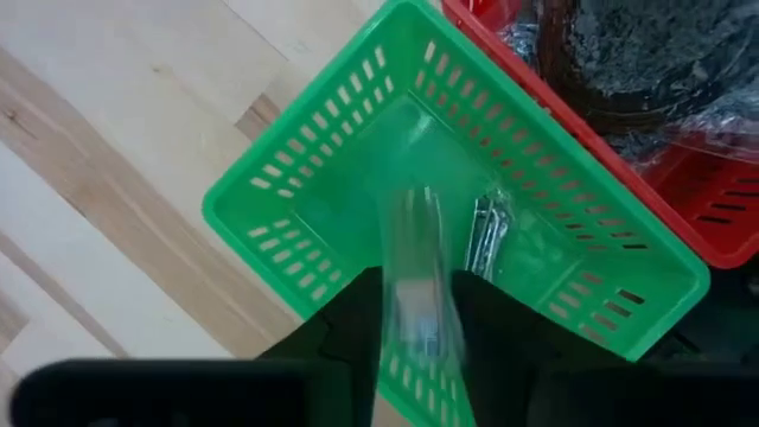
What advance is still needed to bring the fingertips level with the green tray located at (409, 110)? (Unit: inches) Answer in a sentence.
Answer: The green tray lies ahead of the gripper tips, along the gripper axis, by 4.0 inches.
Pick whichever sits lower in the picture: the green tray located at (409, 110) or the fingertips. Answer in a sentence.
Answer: The fingertips are lower in the picture.
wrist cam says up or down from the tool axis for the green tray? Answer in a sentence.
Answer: In my own camera frame, to point at the green tray I have to go up.
